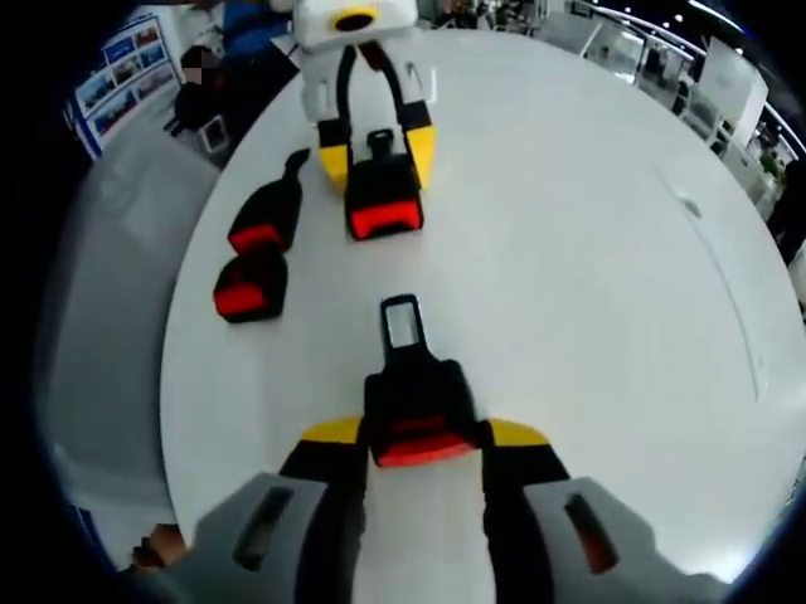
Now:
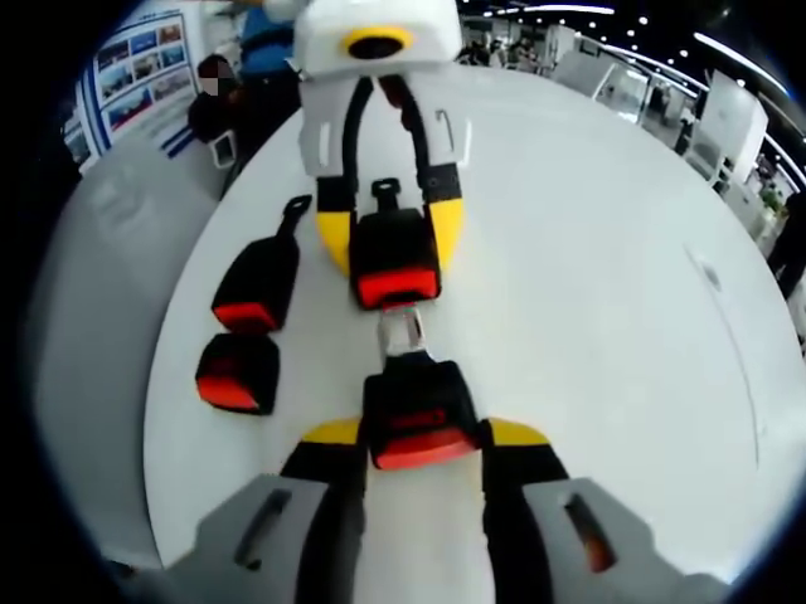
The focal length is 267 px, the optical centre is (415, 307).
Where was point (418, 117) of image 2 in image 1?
[392, 70]
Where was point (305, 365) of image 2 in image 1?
[310, 273]
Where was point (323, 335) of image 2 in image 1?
[325, 248]
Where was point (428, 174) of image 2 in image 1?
[404, 112]
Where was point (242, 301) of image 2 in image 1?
[256, 225]
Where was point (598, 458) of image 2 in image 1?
[583, 344]
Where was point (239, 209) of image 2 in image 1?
[243, 171]
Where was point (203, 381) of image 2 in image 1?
[220, 296]
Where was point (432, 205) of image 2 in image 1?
[409, 133]
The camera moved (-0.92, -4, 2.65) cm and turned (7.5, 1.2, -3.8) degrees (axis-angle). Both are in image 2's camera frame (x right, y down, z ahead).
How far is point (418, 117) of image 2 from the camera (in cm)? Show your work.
Same point in image 1: (392, 70)
Lens distortion: too large to triangulate
Depth ≈ 12.4 cm
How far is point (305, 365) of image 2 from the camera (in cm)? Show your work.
Same point in image 1: (310, 273)
Lens distortion: too large to triangulate
Depth ≈ 14.7 cm
